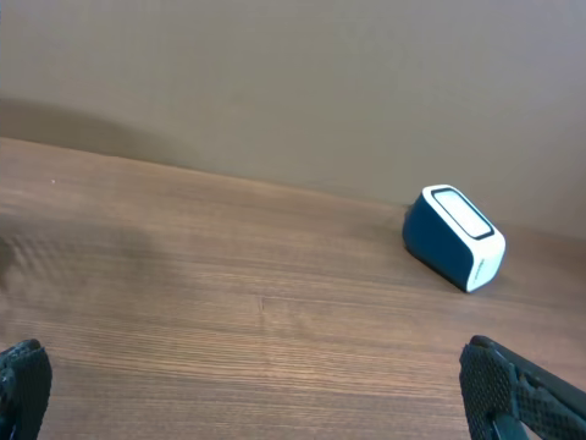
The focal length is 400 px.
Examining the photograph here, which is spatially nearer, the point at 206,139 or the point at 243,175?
the point at 206,139

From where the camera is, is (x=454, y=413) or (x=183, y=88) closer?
(x=454, y=413)

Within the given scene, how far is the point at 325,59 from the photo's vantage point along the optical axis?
560mm

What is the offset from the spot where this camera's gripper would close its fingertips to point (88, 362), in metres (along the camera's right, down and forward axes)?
(-0.138, 0.069, 0.177)

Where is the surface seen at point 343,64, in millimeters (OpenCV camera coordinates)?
(70, -219, 566)

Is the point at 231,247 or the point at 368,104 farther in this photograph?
the point at 368,104

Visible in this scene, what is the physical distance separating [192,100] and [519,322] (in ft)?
1.659

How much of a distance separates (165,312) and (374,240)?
32.2cm

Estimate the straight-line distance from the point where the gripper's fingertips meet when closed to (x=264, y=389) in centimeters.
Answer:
22.5

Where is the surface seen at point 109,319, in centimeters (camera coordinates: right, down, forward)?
(-15.1, 8.2, 31.1)

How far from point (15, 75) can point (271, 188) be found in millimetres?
395

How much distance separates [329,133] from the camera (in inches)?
24.30

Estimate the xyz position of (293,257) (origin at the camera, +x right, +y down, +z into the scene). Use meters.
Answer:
(0.000, 0.044, 0.470)

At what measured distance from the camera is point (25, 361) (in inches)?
3.02

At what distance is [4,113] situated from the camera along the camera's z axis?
52.8 cm

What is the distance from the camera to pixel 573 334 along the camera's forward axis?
1.607 ft

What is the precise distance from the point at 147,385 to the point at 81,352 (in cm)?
5.6

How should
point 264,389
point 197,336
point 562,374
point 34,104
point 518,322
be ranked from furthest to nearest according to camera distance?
1. point 34,104
2. point 518,322
3. point 562,374
4. point 197,336
5. point 264,389

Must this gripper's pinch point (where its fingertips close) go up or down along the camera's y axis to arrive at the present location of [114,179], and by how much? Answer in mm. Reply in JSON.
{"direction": "up", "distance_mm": 89}

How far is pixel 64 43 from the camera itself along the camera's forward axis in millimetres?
496

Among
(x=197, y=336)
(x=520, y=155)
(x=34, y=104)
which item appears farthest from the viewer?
(x=520, y=155)

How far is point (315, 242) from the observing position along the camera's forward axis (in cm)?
51.4

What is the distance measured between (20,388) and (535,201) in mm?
823

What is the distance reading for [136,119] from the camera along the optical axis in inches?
22.12

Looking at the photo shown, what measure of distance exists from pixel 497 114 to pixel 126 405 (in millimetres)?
644

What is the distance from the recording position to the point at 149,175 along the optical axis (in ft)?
1.824

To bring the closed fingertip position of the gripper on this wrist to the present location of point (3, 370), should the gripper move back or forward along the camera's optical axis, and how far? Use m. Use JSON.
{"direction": "back", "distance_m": 0.023}
